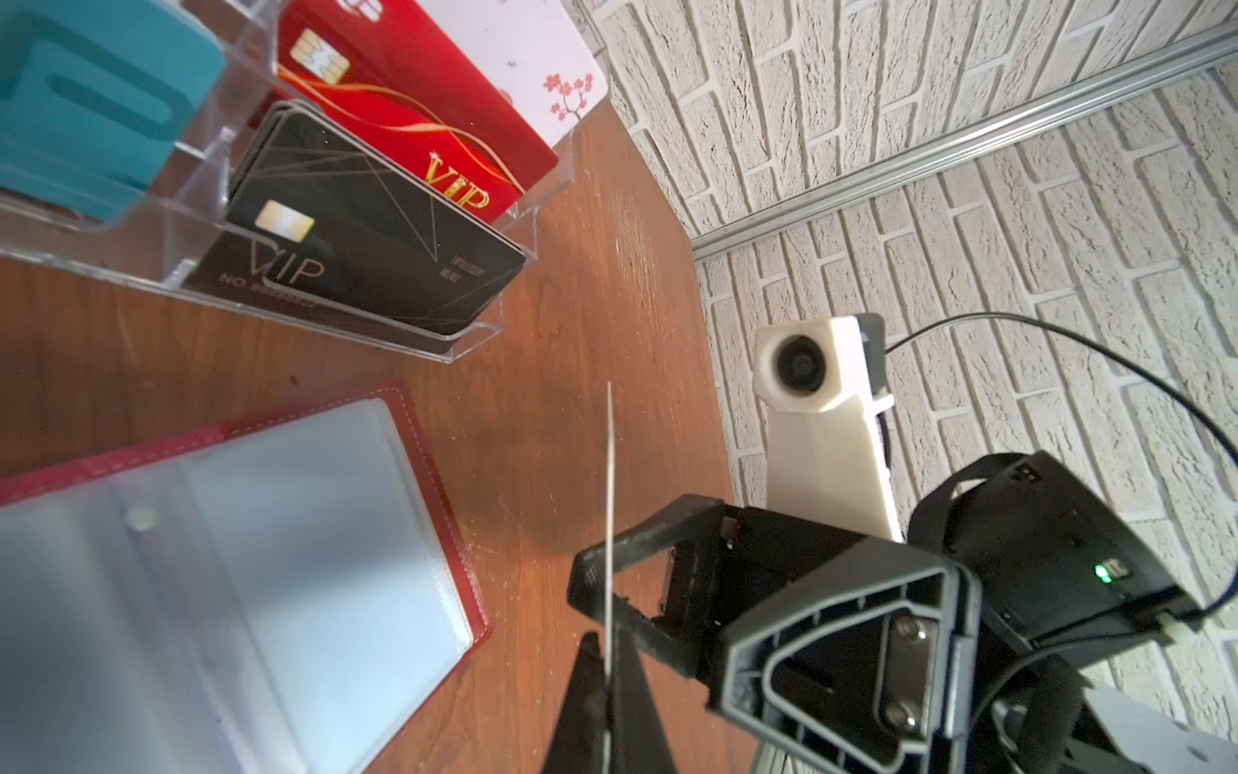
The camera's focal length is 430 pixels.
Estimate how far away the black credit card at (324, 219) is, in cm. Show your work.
Actual size ≈ 8.5 cm
Edges: (242, 165), (473, 318)
Size in the image = sqrt((473 - 242)^2 + (318 - 165)^2) = 277 px
Depth = focal length * actual size / size in the image = 430 * 8.5 / 277 = 13.2 cm
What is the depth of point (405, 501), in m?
0.153
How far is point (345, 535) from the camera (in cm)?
13.3
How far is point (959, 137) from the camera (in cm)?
63.8
